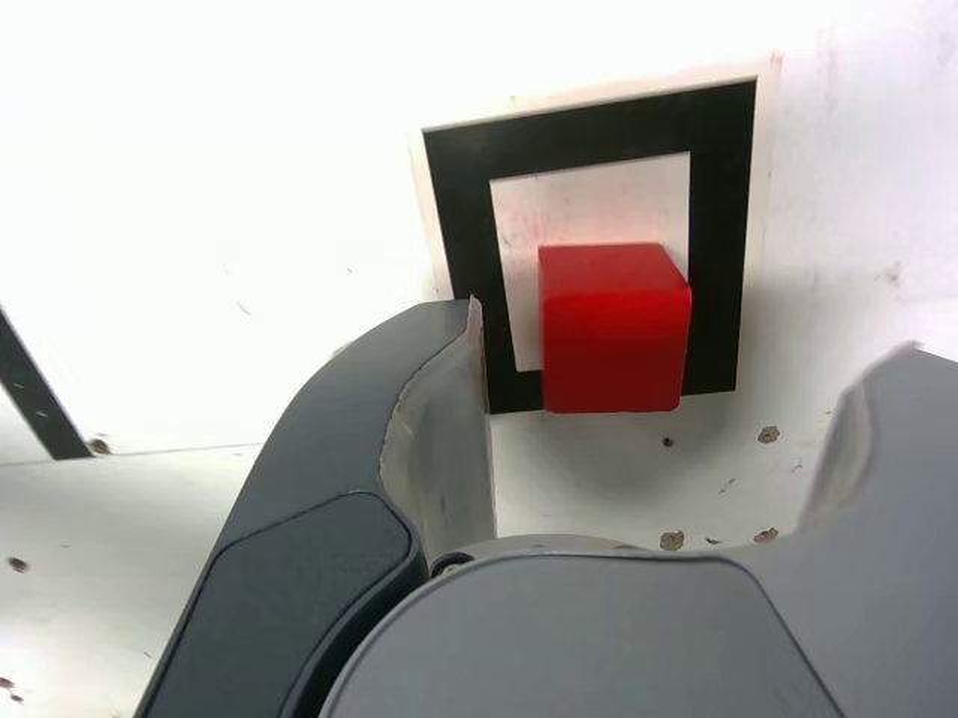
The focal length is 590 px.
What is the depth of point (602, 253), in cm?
18.5
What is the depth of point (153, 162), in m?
0.19
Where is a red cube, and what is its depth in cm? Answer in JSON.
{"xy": [614, 299], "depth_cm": 15.9}
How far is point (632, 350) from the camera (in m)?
0.17
